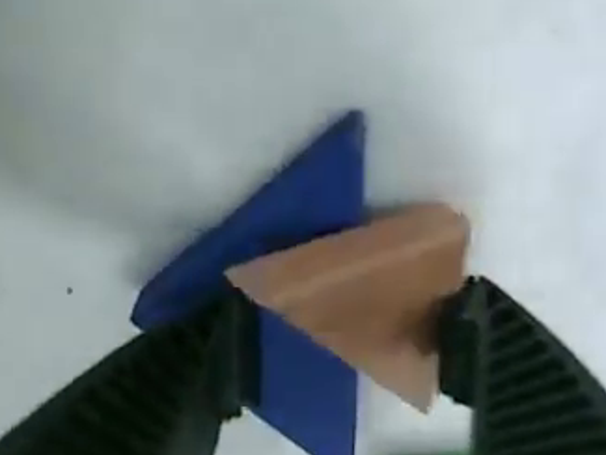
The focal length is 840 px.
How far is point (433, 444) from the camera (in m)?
0.134
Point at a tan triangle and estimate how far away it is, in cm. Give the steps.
Location: (377, 282)
Endpoints: (324, 346), (419, 201)
Span in the image = sqrt((419 - 324)^2 + (346 - 201)^2) = 173 px
Physical span: about 2.4 cm
Distance = focal length * physical span / span in the image = 840 * 2.4 / 173 = 11.7 cm
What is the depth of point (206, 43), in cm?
9.5
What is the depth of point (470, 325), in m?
0.110
